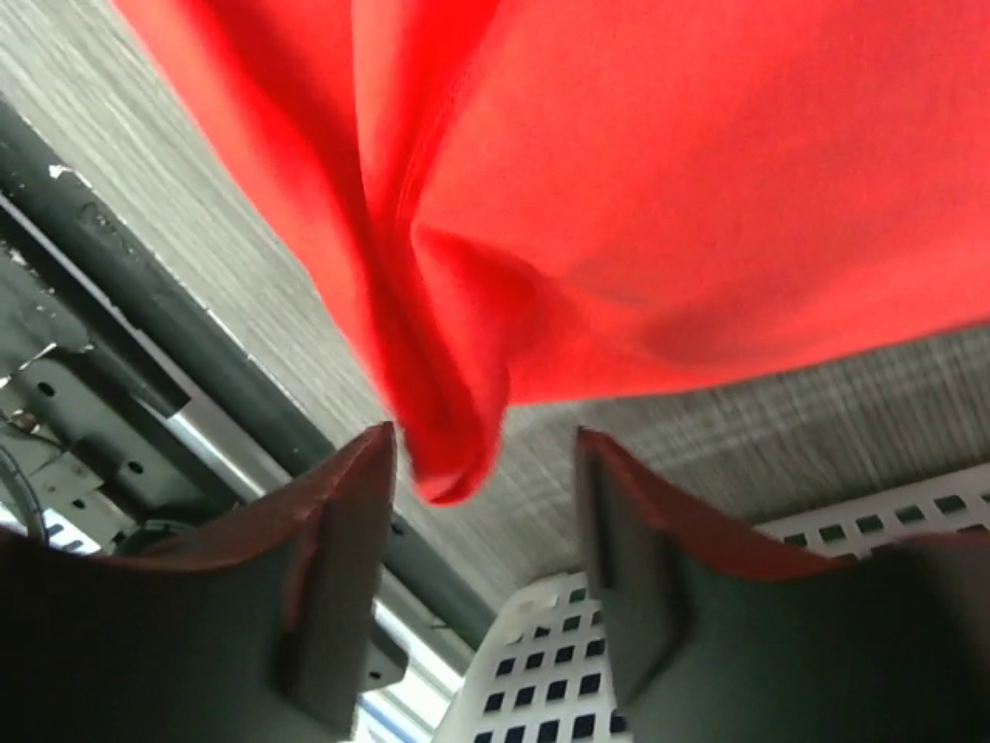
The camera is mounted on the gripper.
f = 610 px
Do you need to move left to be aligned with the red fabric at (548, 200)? no
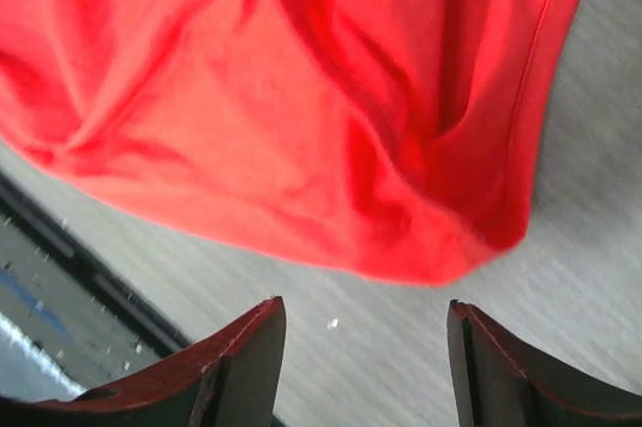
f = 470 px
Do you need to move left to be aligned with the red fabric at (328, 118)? yes
